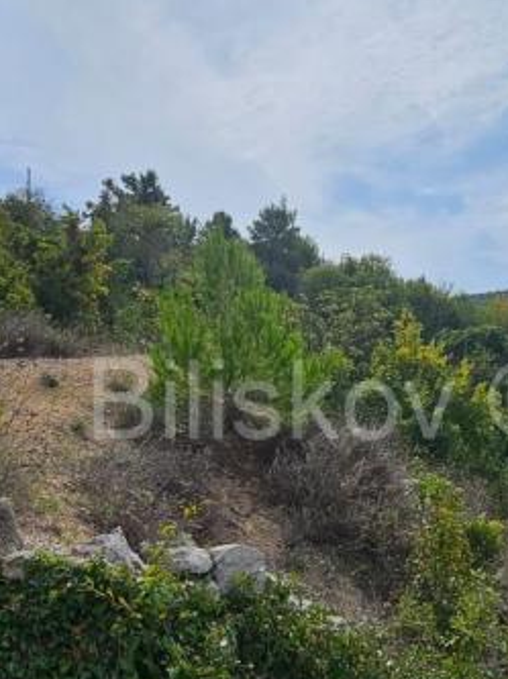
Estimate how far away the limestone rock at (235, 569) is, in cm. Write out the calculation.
Opposite edges: (210, 568), (267, 568)
Real size ≈ 28.4 cm
Size in pixels = 267 − 210 = 57 px
Focal length ≈ 660 px
Distance from the camera = focal length × real size ÷ size in pixels = 660 × 28.4 ÷ 57 = 328.8 cm
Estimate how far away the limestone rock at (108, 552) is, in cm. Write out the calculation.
Opposite edges: (75, 547), (143, 563)
Real size ≈ 34.2 cm
Size in pixels = √((143 − 75)² + (563 − 547)²) = 70 px
Distance from the camera = focal length × real size ÷ size in pixels = 660 × 34.2 ÷ 70 = 322.5 cm
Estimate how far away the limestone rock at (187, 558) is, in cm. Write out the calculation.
Opposite edges: (161, 560), (213, 560)
Real size ≈ 25.7 cm
Size in pixels = 213 − 161 = 52 px
Distance from the camera = focal length × real size ÷ size in pixels = 660 × 25.7 ÷ 52 = 326.2 cm
